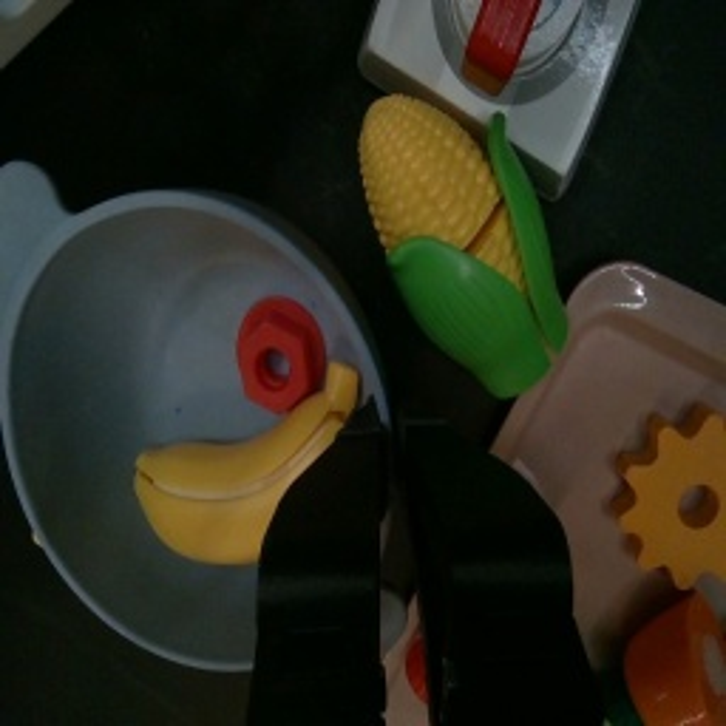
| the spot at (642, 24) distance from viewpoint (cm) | 13 |
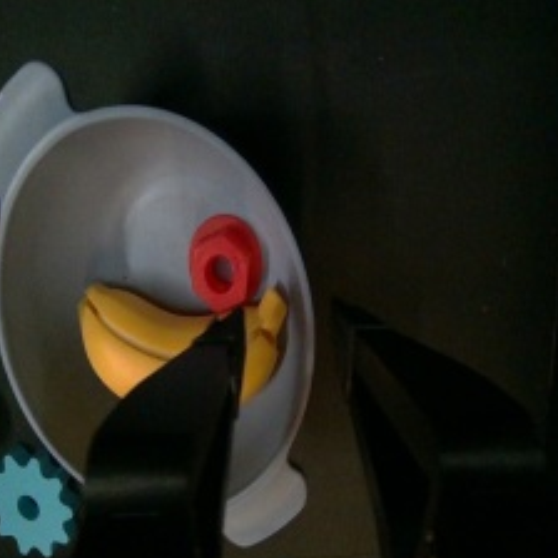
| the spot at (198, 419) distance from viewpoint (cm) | 8 |
